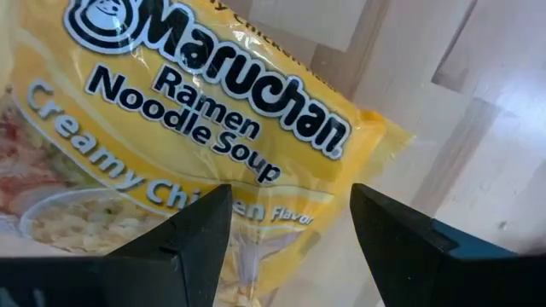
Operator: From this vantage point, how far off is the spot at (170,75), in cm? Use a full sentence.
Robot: The spot at (170,75) appears at a camera distance of 8.9 cm.
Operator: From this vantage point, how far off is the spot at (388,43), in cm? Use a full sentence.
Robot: The spot at (388,43) appears at a camera distance of 12.0 cm.
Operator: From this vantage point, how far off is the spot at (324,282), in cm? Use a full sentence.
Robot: The spot at (324,282) appears at a camera distance of 17.3 cm.
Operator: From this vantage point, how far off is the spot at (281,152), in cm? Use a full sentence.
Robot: The spot at (281,152) appears at a camera distance of 10.2 cm.
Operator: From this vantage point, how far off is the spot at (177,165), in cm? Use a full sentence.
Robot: The spot at (177,165) appears at a camera distance of 10.0 cm.
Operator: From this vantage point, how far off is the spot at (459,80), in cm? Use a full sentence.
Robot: The spot at (459,80) appears at a camera distance of 13.0 cm.
